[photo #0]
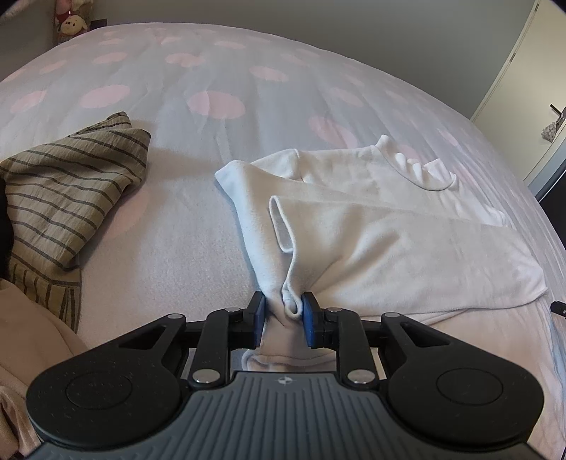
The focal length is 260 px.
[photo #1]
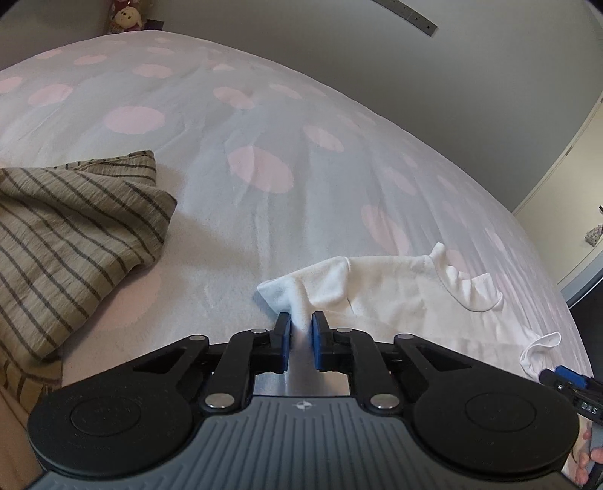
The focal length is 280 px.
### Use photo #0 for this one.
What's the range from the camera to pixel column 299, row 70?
Maybe 46.3 cm.

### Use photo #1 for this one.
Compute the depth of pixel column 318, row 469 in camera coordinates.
I'd say 4.1 cm.

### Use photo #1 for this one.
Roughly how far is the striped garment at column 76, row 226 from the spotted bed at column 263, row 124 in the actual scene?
Approximately 28.0 cm.

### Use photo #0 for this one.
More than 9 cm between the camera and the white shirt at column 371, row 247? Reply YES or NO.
YES.

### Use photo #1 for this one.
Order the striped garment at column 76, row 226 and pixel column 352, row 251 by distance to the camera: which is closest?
The striped garment at column 76, row 226, by the look of it.

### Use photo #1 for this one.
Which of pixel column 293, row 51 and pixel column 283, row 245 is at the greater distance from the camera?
The more distant is pixel column 293, row 51.

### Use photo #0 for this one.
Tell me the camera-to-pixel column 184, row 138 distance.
22.7 cm.

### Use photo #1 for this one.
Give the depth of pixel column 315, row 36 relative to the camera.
Its depth is about 120.8 cm.

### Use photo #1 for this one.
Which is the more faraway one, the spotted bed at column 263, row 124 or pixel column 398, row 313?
The more distant is the spotted bed at column 263, row 124.

